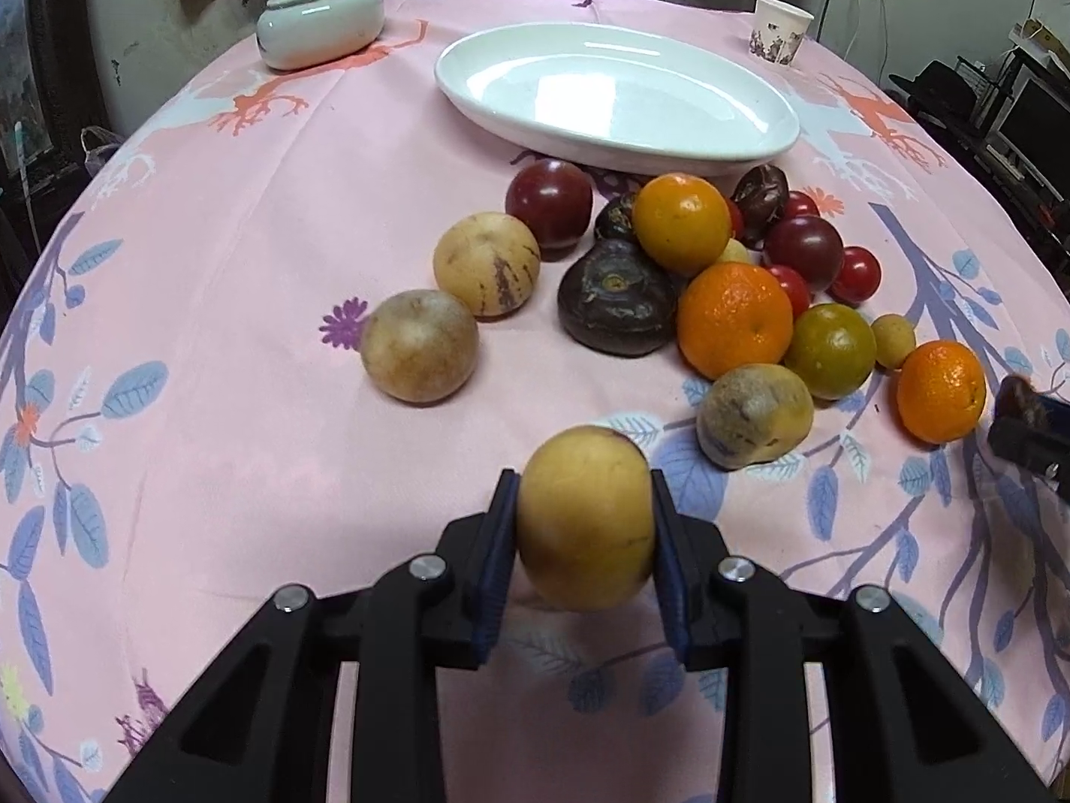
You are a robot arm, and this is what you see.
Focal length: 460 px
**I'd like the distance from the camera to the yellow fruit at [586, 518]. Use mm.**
Somewhere near 93 millimeters.

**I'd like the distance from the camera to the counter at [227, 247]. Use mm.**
Somewhere near 182 millimeters.

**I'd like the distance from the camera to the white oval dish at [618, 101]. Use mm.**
Somewhere near 298 millimeters.

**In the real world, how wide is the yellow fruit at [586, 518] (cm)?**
Best guess: 3.0 centimeters.

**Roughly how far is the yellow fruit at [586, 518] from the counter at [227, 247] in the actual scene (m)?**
The distance is about 0.223 meters.

